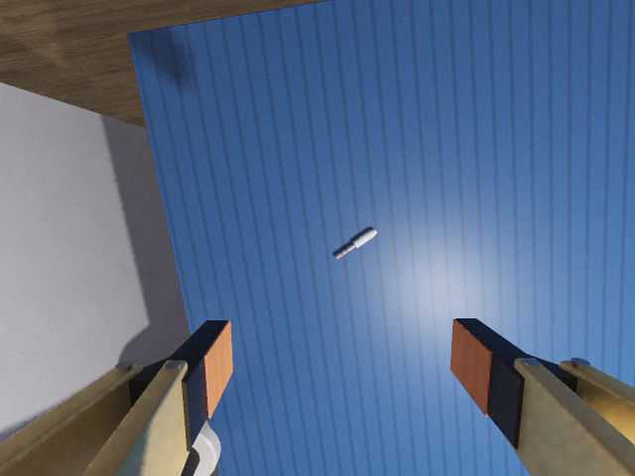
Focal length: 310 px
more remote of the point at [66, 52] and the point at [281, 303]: The point at [66, 52].
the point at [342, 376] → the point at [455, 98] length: 39.3 centimetres.
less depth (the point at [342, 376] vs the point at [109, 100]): The point at [342, 376].
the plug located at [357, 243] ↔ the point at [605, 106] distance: 33.6 centimetres.
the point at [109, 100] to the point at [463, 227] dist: 137.5 centimetres.
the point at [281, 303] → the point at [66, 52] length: 141.5 centimetres.
